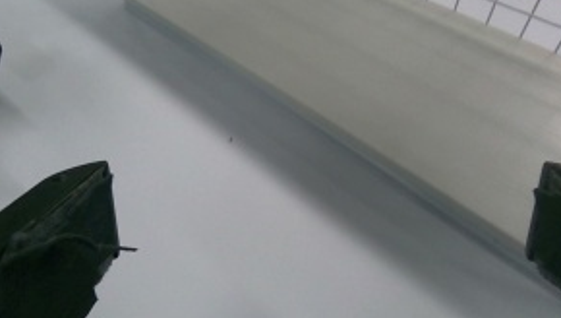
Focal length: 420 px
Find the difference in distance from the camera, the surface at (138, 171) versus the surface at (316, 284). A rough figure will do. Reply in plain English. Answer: The surface at (138, 171) is 5 cm farther back.
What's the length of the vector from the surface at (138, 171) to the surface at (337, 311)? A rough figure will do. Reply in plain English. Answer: roughly 14 cm
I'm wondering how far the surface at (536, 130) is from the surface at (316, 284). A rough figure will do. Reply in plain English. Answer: It's about 16 cm.
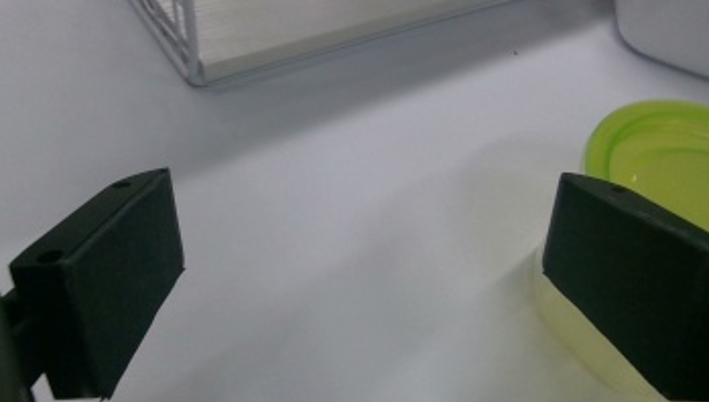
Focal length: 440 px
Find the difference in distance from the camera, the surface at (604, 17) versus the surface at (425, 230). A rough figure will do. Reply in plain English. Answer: The surface at (604, 17) is 15 cm farther back.
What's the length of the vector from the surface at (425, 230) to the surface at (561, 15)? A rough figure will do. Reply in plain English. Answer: roughly 24 cm
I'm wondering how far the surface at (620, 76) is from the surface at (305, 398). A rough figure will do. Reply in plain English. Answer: It's about 29 cm.
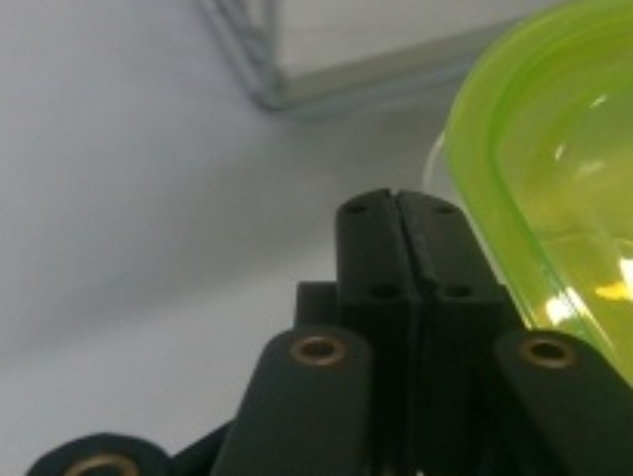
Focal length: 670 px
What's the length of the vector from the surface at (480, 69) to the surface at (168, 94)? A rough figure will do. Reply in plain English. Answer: roughly 9 cm
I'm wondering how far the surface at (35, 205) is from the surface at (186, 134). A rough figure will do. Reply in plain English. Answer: It's about 4 cm.
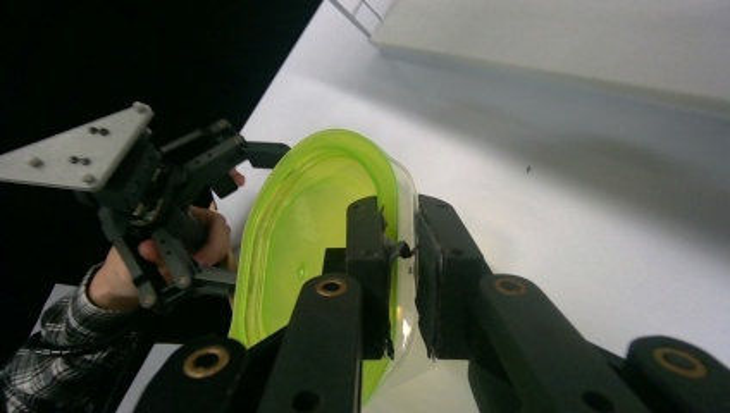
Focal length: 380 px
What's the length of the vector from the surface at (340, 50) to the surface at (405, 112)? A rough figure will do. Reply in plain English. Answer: roughly 15 cm
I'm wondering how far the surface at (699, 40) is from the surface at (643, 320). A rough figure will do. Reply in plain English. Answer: It's about 10 cm.
